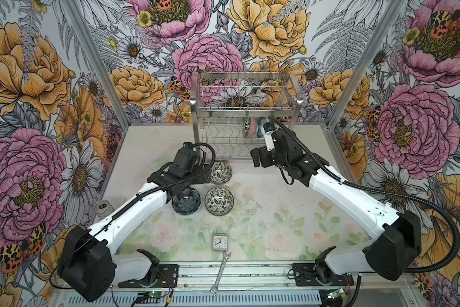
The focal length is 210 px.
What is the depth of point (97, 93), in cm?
97.8
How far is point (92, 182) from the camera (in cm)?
93.7
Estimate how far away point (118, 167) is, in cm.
104.0
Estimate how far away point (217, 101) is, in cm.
115.0
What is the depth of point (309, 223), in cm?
87.4
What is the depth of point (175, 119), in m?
1.243
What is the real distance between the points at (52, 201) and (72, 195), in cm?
10.0
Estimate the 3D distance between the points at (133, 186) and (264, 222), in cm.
59.5
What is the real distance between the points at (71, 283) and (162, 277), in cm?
38.4
